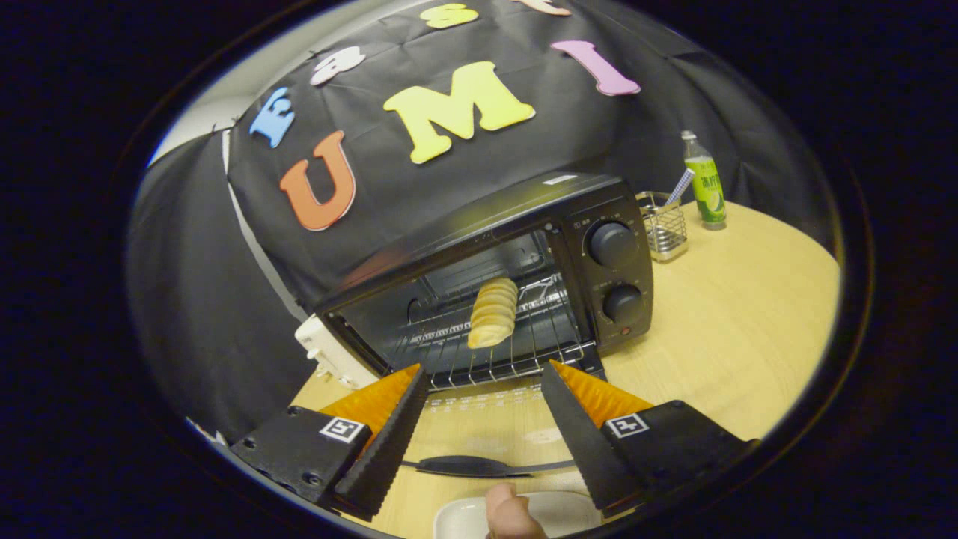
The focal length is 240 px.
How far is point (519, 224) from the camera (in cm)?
15.7
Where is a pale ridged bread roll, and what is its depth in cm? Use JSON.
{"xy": [492, 313], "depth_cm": 23.3}
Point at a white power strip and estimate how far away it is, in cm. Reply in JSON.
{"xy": [325, 348], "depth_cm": 25.1}
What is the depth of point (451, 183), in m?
0.584
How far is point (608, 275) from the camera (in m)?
0.168
